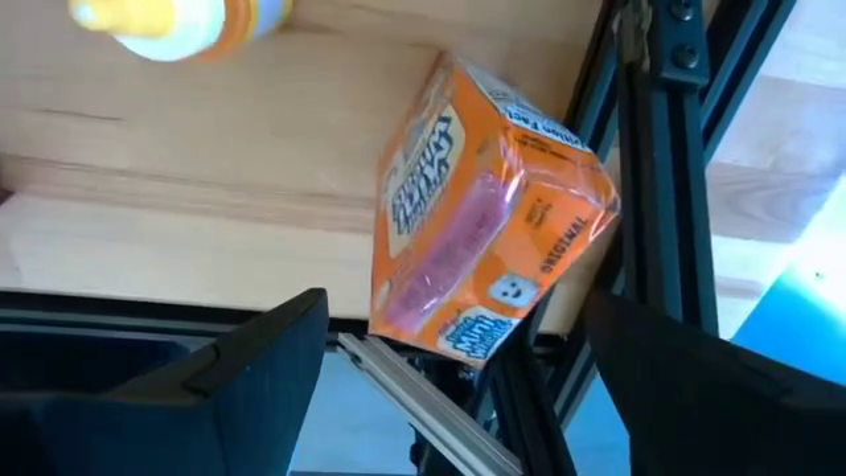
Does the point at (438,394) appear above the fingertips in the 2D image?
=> no
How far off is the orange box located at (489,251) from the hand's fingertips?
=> 1.7 centimetres
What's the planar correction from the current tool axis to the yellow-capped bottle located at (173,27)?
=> 7.2 centimetres to the left; 6.7 centimetres up
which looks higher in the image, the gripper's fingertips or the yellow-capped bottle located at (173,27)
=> the yellow-capped bottle located at (173,27)
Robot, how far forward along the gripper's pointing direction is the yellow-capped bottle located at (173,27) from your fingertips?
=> 2.1 centimetres
